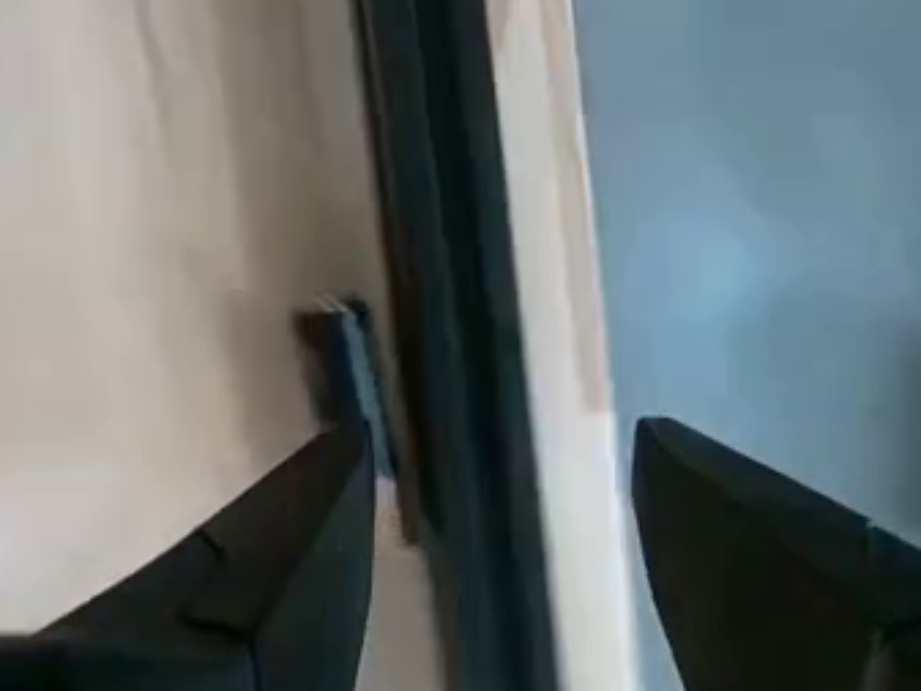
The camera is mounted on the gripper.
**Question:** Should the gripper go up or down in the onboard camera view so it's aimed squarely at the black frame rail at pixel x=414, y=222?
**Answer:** up

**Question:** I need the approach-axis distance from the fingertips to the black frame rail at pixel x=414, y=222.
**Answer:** about 6.0 centimetres

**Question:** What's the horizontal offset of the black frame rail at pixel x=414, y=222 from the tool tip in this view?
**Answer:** 1.5 centimetres to the left

